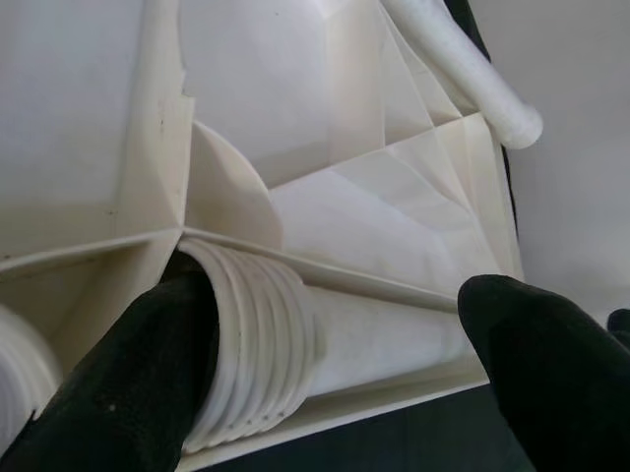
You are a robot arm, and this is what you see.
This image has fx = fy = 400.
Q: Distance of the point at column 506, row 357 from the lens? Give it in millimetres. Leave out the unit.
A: 79
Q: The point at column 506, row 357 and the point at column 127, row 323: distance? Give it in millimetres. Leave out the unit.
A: 70
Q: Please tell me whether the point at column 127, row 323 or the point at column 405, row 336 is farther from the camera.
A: point at column 405, row 336
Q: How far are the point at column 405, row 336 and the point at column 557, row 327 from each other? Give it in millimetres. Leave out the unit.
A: 73
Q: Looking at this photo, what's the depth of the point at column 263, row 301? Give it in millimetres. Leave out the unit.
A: 81
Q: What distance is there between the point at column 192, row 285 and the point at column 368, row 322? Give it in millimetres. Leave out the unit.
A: 68
